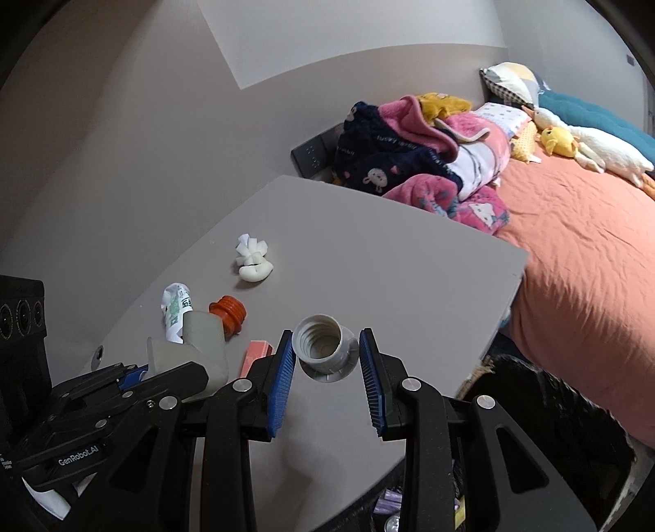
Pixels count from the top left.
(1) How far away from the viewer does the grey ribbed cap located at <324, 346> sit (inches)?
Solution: About 4.8 inches.
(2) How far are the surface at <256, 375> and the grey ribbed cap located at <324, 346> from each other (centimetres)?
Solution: It's about 4.3 centimetres.
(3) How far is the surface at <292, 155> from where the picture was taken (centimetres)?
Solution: The camera is 51.7 centimetres from the surface at <292, 155>.
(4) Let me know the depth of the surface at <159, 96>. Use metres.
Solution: The camera is 0.277 metres from the surface at <159, 96>.
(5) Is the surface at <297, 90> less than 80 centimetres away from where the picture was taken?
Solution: Yep.
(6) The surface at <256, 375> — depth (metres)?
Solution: Roughly 0.087 metres from the viewpoint.
